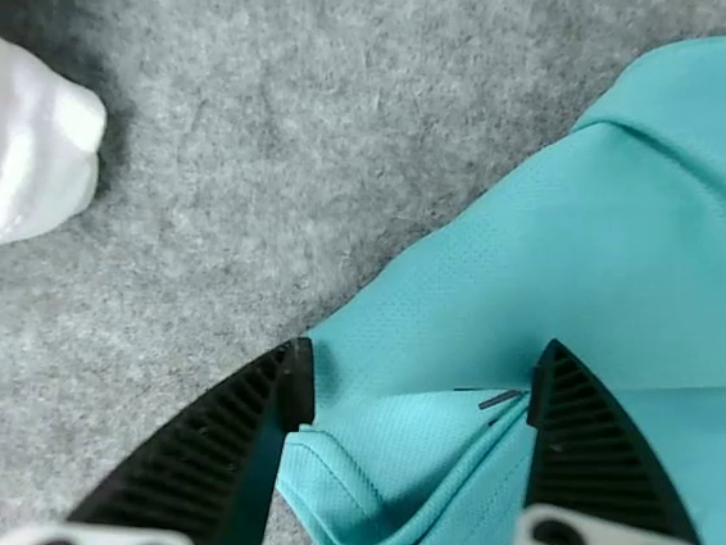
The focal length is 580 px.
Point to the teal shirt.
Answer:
[582,241]

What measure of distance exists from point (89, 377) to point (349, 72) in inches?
4.20

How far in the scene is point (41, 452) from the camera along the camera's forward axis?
0.163m

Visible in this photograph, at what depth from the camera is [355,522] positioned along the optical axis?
0.151 metres

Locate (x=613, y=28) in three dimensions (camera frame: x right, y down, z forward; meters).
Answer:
(0.060, -0.059, 0.143)

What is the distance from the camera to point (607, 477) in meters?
0.089

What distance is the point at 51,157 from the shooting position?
0.407 ft

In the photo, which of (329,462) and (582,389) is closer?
(582,389)

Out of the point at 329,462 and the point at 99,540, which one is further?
the point at 329,462

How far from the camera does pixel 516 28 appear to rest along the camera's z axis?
0.141 metres

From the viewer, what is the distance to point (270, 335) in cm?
15.8

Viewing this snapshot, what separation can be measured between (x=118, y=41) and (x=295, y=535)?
0.144 metres

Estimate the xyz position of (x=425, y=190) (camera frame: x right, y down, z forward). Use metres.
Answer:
(0.016, -0.021, 0.151)

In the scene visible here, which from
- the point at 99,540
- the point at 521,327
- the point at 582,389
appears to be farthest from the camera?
the point at 521,327

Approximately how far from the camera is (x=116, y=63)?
0.136 m

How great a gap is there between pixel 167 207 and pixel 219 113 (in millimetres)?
27

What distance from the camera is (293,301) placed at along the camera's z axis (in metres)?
0.156

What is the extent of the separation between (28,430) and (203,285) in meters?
0.066
